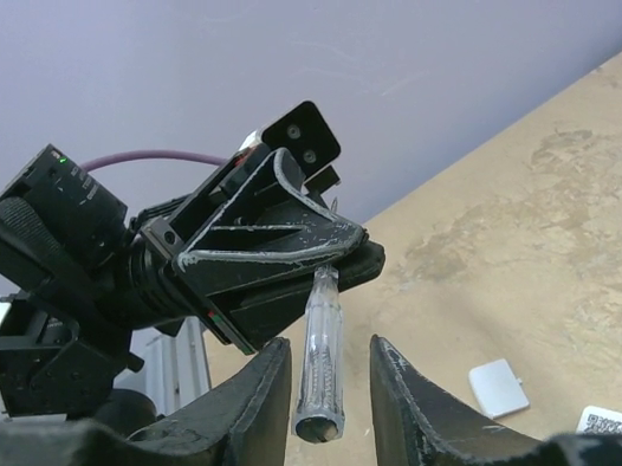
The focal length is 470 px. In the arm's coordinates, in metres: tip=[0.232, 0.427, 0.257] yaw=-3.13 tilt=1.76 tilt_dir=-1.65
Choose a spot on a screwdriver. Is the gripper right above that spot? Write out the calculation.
Screwdriver: pixel (318, 416)
Where the gripper would land: (327, 346)
Gap right in the image ≈ 0.006 m
Gap up in the image ≈ -0.038 m
Image right, in the arm's axes = (cos(yaw), sin(yaw)) = (cos(-3.13), sin(-3.13)) = (-1.000, -0.012)
Image up, in the arm's axes = (-sin(yaw), cos(yaw)) = (0.012, -1.000)
Move = gap right × image right + gap up × image up = 0.006 × (-1.000, -0.012) + (-0.038) × (0.012, -1.000) = (-0.006, 0.038) m
New position = tip + move = (0.232, 0.427) + (-0.006, 0.038) = (0.226, 0.465) m
Distance to move = √((-0.006)² + 0.038²) = 0.038 m
Lined up (within 0.02 m)? 0.038 ≥ 0.02, so no
